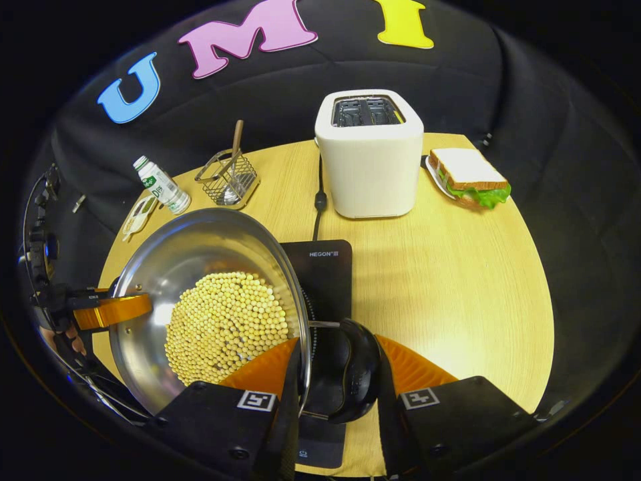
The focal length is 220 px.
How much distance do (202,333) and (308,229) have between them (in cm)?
23.5

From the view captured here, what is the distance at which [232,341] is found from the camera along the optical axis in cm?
17.4

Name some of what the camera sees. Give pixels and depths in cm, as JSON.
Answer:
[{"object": "flat black induction cooktop", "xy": [324, 267], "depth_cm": 24.2}]

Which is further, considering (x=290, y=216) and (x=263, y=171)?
(x=263, y=171)

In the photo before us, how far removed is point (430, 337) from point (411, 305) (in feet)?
0.17

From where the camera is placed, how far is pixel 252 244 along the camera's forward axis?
186mm

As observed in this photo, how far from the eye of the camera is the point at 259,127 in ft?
1.91

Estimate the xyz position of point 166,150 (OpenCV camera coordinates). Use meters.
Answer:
(-0.586, -0.385, 0.584)

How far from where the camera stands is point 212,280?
0.22 metres

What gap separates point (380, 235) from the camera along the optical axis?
30.3cm

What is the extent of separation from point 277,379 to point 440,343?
0.21m

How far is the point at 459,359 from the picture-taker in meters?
0.18

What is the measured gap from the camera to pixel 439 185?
305mm

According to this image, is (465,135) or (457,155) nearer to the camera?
(457,155)

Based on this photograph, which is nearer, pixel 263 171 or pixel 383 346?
pixel 383 346

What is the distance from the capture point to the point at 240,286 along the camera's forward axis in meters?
0.21

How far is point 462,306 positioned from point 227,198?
45.2cm

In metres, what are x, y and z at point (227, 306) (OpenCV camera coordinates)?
(-0.099, 0.078, 0.200)
